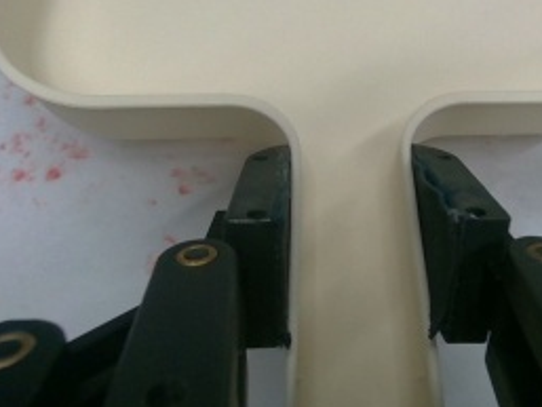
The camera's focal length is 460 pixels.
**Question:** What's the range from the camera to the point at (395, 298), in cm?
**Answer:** 9.8 centimeters.

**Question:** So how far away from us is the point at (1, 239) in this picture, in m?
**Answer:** 0.143 meters.

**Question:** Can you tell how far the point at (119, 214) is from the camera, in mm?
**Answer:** 139 millimeters.

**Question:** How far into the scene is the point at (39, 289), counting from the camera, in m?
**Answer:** 0.137 meters.

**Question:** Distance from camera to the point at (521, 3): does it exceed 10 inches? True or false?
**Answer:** False.

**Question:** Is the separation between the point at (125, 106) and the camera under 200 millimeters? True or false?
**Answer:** True.

